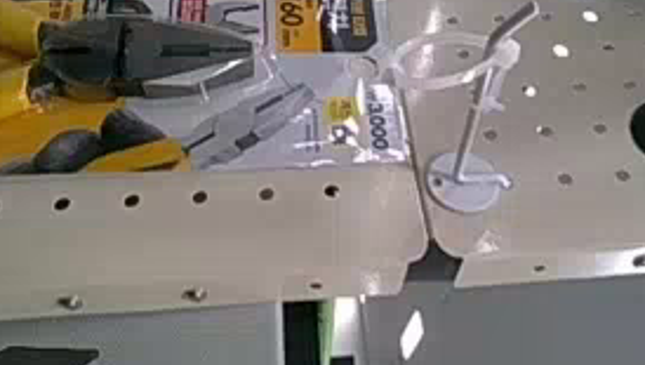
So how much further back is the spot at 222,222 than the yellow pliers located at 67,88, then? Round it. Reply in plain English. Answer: Roughly 3 in.
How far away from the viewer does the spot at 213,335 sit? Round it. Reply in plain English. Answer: Around 9 in.
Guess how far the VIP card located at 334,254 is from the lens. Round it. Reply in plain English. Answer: I can't find the VIP card in this picture.
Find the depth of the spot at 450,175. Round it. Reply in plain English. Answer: The spot at 450,175 sits about 9 in away.
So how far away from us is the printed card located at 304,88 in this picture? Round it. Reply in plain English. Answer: It's roughly 6 in from the lens.
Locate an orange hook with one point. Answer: I don't see the orange hook anywhere in the frame.
